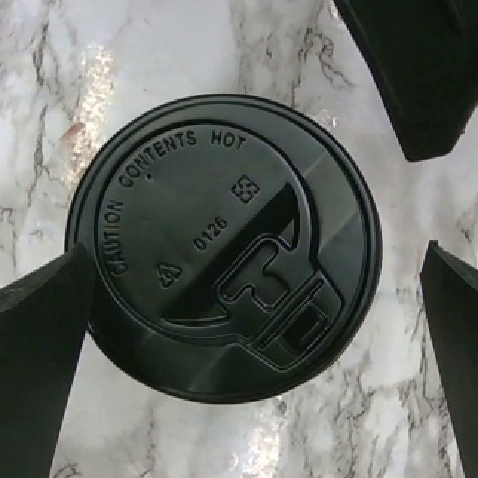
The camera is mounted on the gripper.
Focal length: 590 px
Projected onto the approach axis, the distance from the fingertips to the black lid comes to 1.3cm.
